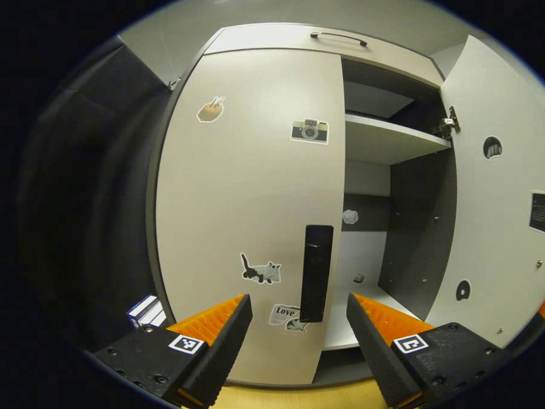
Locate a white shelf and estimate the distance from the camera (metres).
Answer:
(385, 142), 0.321 metres

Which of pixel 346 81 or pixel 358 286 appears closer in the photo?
pixel 346 81

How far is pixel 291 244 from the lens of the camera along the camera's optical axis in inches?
9.00

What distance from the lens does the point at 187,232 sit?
0.23 metres

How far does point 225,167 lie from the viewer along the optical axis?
0.762 ft

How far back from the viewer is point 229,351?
7.8cm

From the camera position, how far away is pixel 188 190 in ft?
0.77

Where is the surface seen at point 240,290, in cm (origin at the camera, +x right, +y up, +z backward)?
(-4.7, -13.0, -23.5)

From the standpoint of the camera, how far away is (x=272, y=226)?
230 millimetres

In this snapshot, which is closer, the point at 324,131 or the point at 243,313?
the point at 243,313

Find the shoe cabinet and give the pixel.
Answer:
[300, 36]

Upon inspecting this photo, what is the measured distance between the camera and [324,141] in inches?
8.94

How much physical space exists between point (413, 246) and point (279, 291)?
35.9 centimetres

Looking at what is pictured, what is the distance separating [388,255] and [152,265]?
58.5 centimetres

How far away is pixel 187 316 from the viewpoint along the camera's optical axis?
245 millimetres

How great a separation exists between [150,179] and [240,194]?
0.450 feet

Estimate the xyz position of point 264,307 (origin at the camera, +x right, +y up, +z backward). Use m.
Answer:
(-0.016, -0.162, -0.235)

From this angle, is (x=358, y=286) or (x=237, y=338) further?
(x=358, y=286)
